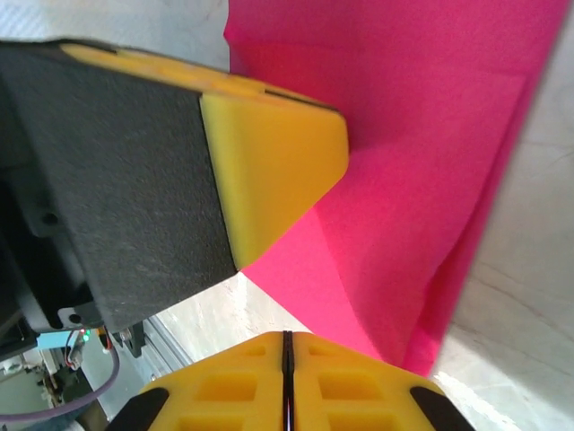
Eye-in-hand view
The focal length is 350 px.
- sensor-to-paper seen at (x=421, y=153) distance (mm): 84
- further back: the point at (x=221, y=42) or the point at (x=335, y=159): point at (x=221, y=42)
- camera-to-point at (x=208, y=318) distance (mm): 206
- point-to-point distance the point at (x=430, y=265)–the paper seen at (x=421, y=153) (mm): 29
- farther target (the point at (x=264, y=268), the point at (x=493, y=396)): point at (x=264, y=268)
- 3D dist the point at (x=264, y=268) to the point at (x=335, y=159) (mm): 75
